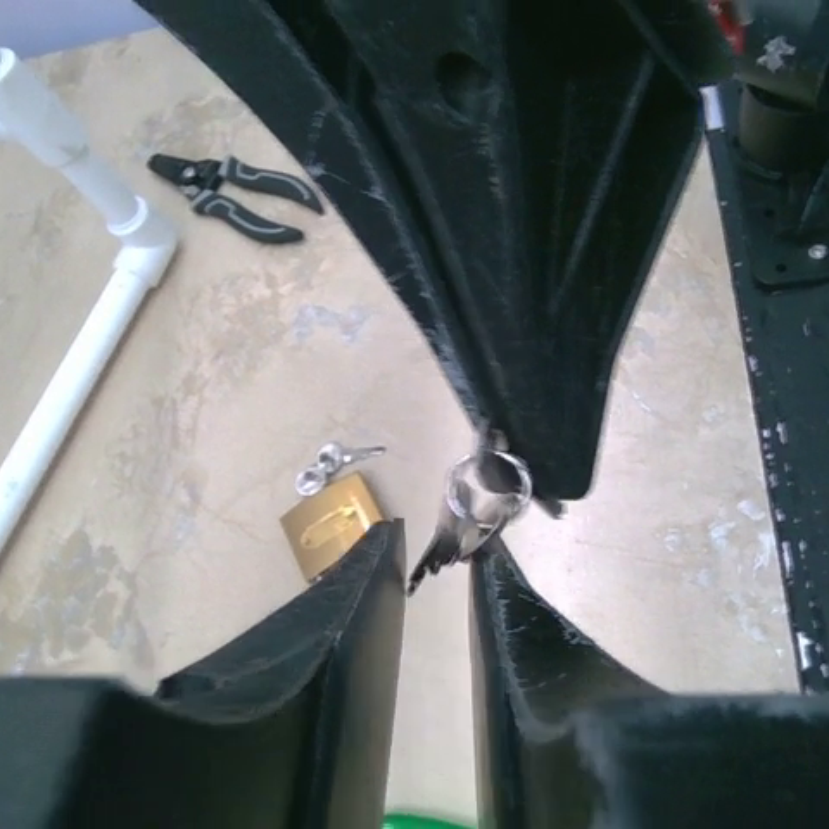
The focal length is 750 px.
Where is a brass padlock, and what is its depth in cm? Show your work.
Location: (327, 522)
Edge pixels: (293, 551), (370, 491)
Span in the image = √((370 - 293)² + (551 - 491)²) = 98 px
Real span ≈ 5.7 cm
Distance = focal length · real span / span in the image = 750 · 5.7 / 98 = 43.6 cm
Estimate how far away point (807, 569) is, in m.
0.378
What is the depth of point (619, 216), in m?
0.134
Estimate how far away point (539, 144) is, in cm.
11.1
